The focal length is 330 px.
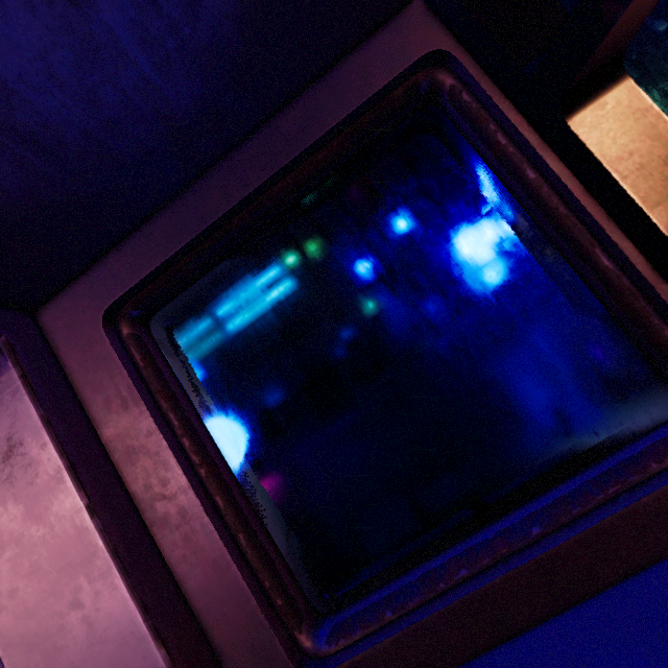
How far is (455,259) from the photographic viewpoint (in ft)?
3.22

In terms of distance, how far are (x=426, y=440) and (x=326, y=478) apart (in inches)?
12.8

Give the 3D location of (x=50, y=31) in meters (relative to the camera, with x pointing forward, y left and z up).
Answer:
(0.60, 0.51, 0.54)

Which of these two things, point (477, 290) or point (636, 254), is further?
point (477, 290)

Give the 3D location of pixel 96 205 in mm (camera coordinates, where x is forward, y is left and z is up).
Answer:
(866, 615, 334)

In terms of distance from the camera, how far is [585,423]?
903 mm

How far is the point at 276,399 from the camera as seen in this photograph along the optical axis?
3.48 ft

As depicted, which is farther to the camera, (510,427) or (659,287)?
(510,427)

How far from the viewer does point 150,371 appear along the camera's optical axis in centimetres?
104

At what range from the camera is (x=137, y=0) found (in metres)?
0.62

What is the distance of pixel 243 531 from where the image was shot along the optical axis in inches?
38.0

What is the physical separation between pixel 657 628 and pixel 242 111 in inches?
56.3

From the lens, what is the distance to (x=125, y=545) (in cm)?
85

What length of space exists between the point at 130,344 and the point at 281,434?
1.80 feet

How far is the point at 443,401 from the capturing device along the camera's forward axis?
0.97 metres

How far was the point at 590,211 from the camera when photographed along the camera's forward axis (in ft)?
2.50

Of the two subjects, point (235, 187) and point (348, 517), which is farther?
point (348, 517)

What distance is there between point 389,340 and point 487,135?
61 centimetres

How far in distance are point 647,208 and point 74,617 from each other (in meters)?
1.60

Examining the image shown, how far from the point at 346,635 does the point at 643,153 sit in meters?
1.34

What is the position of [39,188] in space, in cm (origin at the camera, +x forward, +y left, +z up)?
(77, 68, 34)
